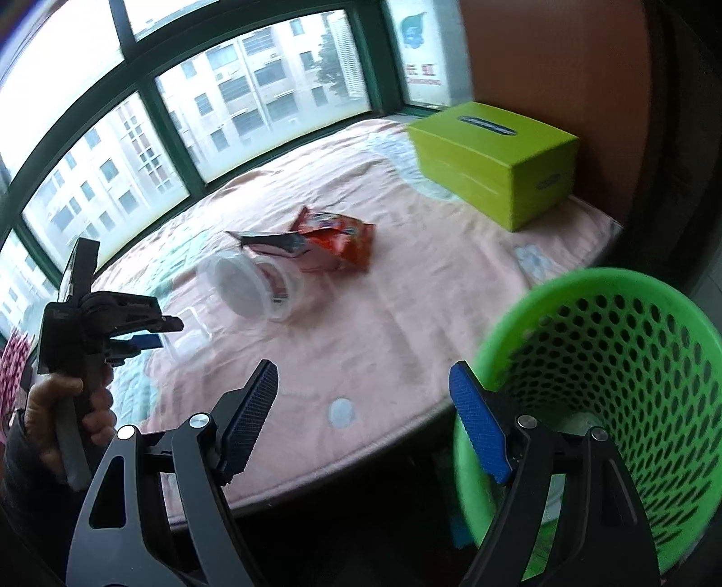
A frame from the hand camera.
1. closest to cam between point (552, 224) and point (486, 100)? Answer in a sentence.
Of point (552, 224) and point (486, 100), nearest the camera position is point (552, 224).
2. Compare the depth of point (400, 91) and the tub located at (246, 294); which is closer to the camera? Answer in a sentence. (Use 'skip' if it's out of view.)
Weighing point (400, 91) against the tub located at (246, 294) for camera distance, the nearer is the tub located at (246, 294).
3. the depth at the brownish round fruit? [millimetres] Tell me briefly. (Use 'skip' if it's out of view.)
skip
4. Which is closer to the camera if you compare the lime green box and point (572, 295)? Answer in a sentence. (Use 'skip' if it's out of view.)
Of point (572, 295) and the lime green box, the one nearer the lens is point (572, 295).
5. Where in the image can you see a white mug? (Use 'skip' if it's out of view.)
skip
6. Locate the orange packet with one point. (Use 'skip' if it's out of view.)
(342, 239)
